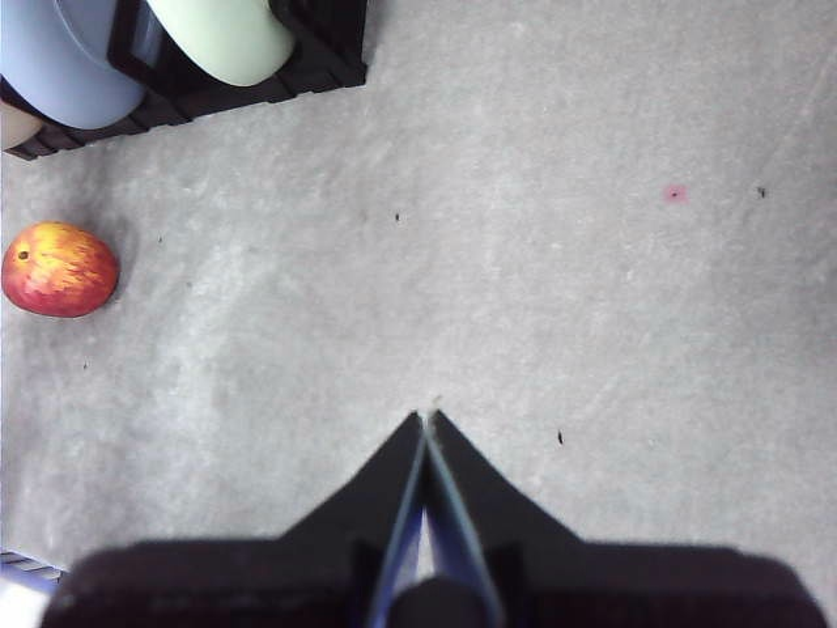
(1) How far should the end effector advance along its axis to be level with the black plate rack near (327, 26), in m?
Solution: 0.285
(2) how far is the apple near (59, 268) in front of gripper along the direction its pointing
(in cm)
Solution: 29.8
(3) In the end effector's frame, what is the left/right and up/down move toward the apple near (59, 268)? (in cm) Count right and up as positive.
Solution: [-26.8, -5.4]
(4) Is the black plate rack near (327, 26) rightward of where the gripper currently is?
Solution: nope
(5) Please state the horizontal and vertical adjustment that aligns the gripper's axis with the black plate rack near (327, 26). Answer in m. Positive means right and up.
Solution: [-0.061, 0.104]
